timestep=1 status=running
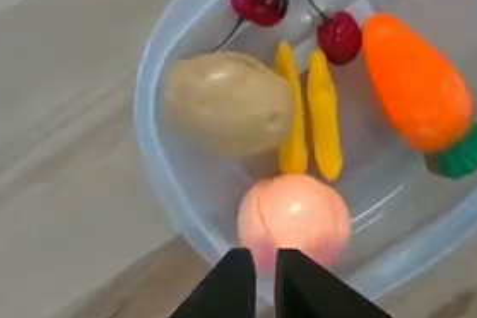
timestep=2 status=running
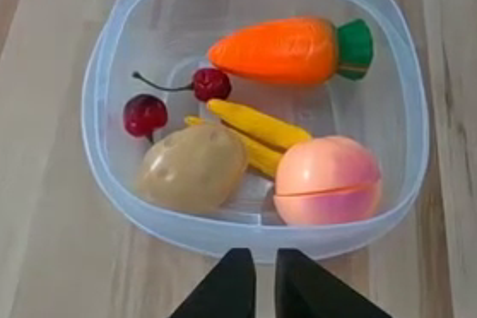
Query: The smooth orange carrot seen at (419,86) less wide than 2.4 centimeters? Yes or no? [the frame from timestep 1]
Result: No
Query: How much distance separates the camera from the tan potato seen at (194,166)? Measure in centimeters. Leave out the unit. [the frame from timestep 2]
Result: 27.3
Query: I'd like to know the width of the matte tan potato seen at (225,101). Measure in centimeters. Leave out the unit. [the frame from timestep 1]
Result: 5.7
